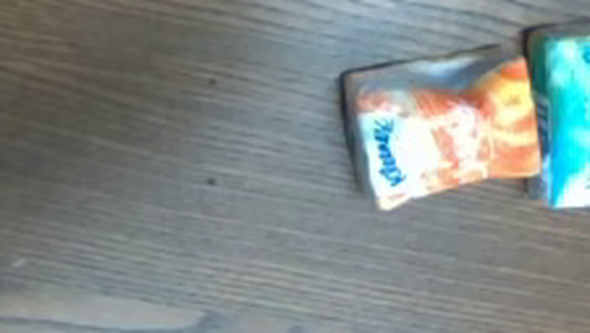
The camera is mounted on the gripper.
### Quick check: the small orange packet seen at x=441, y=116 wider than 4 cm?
Yes.

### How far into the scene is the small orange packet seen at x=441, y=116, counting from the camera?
0.341 m.

